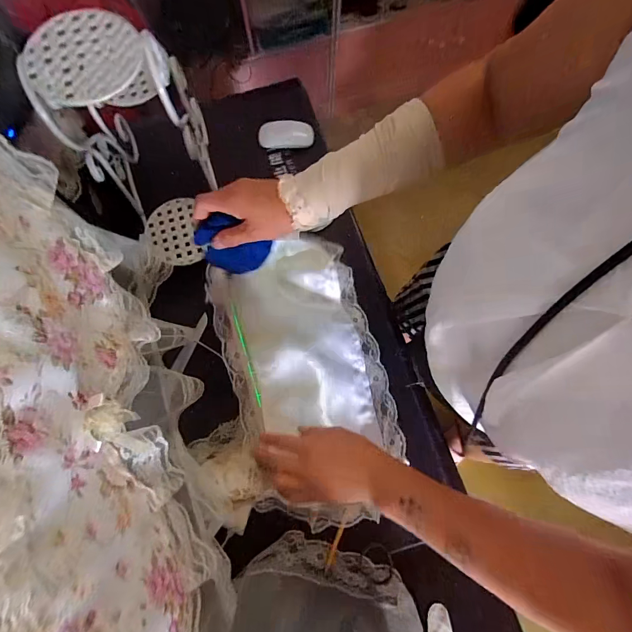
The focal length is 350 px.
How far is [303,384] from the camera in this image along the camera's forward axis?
1.780ft

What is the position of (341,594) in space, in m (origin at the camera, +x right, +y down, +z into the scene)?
(0.038, 0.418, 0.518)

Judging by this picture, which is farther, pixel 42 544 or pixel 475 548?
pixel 475 548

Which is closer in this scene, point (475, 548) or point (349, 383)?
point (475, 548)

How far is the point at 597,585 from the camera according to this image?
26.1 centimetres

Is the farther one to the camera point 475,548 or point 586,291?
point 475,548

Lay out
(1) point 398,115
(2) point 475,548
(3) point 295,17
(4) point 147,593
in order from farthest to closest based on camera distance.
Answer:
(3) point 295,17 > (1) point 398,115 > (2) point 475,548 > (4) point 147,593

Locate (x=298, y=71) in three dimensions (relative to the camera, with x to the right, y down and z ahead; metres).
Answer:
(-0.060, -0.867, 1.227)

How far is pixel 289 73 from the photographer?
121.9 centimetres

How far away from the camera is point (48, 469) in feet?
0.766

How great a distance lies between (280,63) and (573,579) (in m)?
1.436

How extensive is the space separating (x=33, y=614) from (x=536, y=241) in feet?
1.195

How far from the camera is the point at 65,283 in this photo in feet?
1.047

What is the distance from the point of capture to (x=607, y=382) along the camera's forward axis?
0.192m

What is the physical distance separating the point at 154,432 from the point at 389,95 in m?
1.248

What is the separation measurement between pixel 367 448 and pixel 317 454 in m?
0.059

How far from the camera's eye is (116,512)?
0.281 metres

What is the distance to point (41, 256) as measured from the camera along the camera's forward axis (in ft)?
0.989

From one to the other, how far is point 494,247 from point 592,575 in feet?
0.868

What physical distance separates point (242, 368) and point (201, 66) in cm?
121.8

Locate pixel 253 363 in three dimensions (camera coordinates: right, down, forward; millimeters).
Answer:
(-96, 72, 528)

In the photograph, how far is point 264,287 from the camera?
573mm

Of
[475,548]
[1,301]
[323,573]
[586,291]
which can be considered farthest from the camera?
[323,573]
